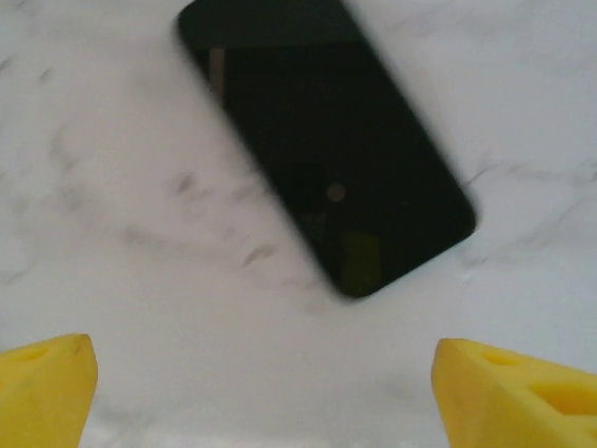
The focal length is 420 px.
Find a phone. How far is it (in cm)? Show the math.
Pixel: (336, 139)
Opposite edges: (257, 163), (391, 79)
Size in pixels = sqrt((391 - 257)^2 + (163 - 79)^2) = 158 px
Real size ≈ 6.6 cm
Depth = focal length * real size / size in pixels = 420 * 6.6 / 158 = 17.5 cm
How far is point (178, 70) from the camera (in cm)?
18.7
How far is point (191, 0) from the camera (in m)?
0.186
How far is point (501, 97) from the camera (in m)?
0.177
